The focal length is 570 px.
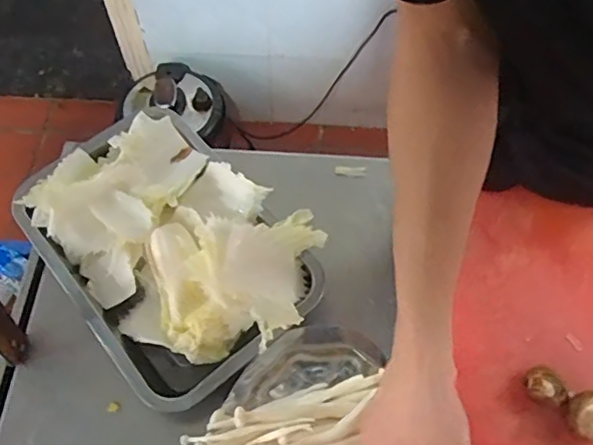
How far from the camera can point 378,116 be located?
170.2cm

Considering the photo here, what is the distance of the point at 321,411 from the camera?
48.1 cm

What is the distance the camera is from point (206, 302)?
0.54 m

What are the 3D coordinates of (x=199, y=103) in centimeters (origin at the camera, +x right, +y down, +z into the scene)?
(-24.2, -29.6, 140.1)

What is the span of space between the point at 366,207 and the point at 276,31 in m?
0.91

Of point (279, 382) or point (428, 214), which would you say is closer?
point (428, 214)

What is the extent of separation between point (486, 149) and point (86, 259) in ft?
1.31

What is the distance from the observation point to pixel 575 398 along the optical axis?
49.9 centimetres

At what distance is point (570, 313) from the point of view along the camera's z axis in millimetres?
562

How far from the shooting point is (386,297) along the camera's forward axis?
0.59m

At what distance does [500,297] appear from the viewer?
56.8 centimetres

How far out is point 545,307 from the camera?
56.4 centimetres

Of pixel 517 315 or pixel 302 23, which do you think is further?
pixel 302 23

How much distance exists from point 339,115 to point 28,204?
1.19m

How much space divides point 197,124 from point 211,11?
268mm

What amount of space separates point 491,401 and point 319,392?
0.16 meters

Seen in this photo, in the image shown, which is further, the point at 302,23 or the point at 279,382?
the point at 302,23

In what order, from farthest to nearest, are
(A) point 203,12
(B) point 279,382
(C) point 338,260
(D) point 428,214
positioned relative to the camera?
(A) point 203,12
(C) point 338,260
(B) point 279,382
(D) point 428,214

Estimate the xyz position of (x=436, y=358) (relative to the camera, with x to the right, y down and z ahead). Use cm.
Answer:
(9.2, 8.9, 37.7)

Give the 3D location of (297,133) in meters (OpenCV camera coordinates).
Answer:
(0.001, -0.247, 1.580)

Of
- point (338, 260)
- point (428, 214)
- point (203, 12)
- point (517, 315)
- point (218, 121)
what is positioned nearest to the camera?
point (428, 214)

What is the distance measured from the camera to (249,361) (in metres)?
0.52

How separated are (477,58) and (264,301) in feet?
0.88
